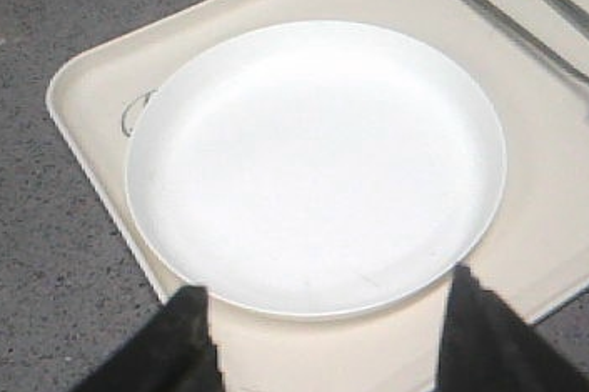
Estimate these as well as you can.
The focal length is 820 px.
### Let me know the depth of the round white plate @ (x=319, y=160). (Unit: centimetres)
about 41 cm

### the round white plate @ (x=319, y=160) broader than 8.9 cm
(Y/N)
Y

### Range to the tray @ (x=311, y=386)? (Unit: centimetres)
about 34 cm

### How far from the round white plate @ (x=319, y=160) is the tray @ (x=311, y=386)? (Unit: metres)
about 0.12 m

